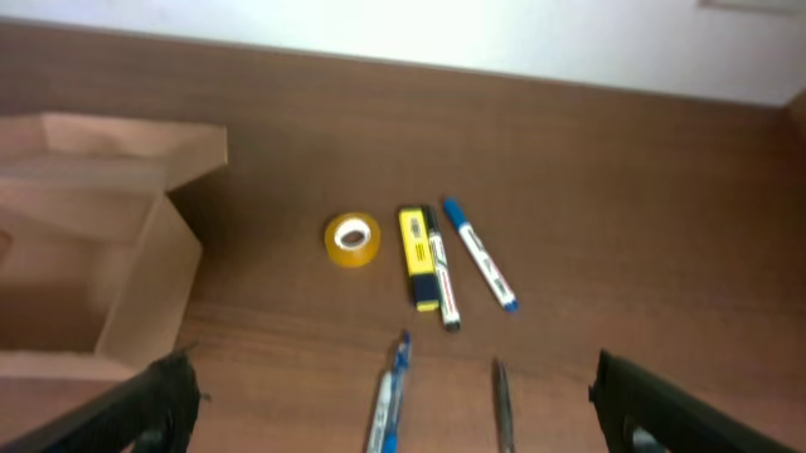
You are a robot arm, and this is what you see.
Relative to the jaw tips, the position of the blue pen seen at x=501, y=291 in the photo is higher.
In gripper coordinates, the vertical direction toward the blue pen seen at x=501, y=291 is down.
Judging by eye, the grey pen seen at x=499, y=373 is 38 centimetres from the camera.
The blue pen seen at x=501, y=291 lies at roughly 41 centimetres from the camera.
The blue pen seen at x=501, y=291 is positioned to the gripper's right.
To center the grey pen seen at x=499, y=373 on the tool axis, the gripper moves 9 centimetres right and 21 centimetres down.
